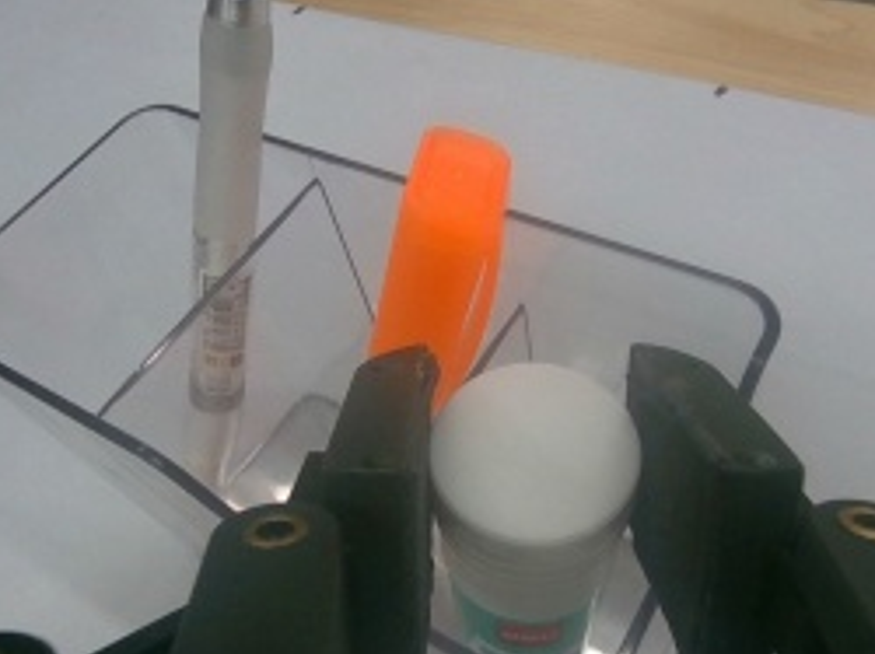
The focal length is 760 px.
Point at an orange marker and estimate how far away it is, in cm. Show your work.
Location: (453, 211)
Opposite edges: (389, 257), (495, 281)
Size in pixels = √((495 − 389)² + (281 − 257)²) = 109 px
Real size ≈ 1.5 cm
Distance = focal length × real size ÷ size in pixels = 760 × 1.5 ÷ 109 = 10.5 cm
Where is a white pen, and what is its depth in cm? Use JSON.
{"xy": [236, 47], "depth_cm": 12.2}
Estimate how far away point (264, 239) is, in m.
0.136
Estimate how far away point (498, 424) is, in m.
0.093
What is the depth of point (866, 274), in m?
0.229
